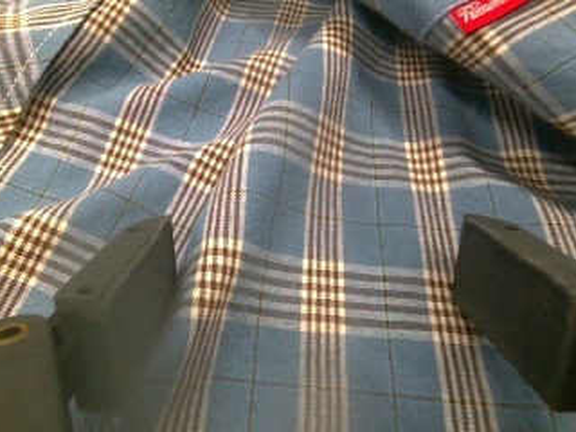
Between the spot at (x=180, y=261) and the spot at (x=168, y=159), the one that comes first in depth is the spot at (x=180, y=261).
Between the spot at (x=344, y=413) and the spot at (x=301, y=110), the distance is 8.8 cm.
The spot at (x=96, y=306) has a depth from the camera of 6.0 cm.
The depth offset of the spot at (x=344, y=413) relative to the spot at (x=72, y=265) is -2.7 cm.
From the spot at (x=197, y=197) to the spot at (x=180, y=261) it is 3.2 cm.
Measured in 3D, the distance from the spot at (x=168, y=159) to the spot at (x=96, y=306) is 7.5 cm.
